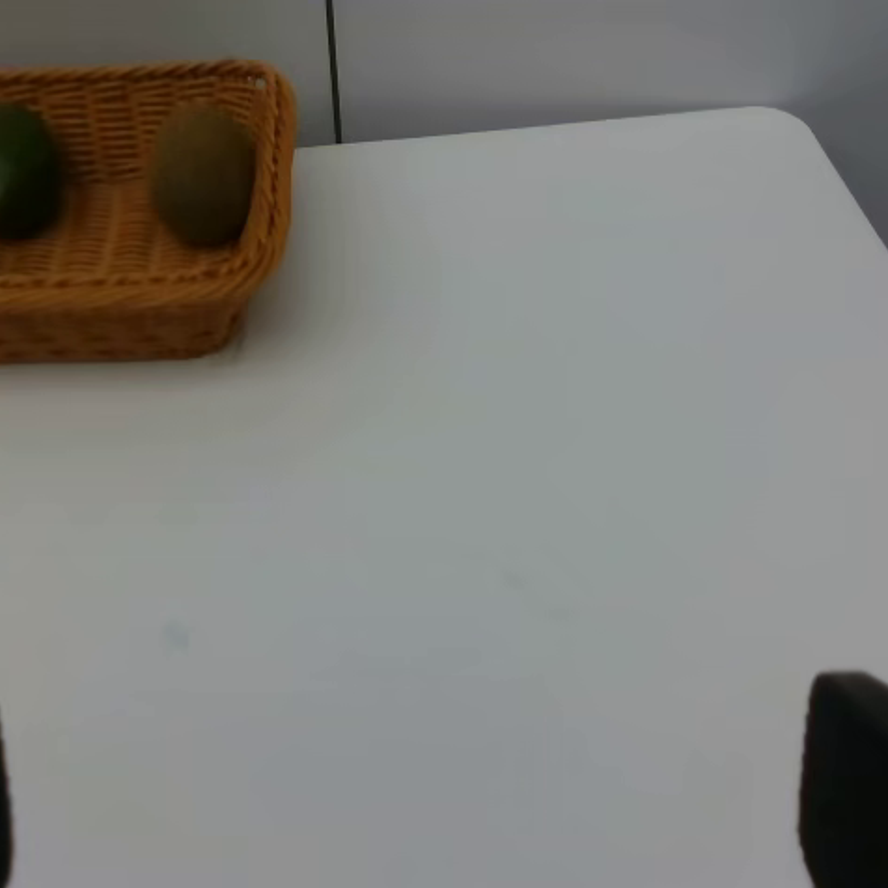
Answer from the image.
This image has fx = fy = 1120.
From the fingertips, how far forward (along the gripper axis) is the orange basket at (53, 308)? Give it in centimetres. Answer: I'd say 37.3cm.
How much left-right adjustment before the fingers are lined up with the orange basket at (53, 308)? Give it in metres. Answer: Just about 0.136m left.
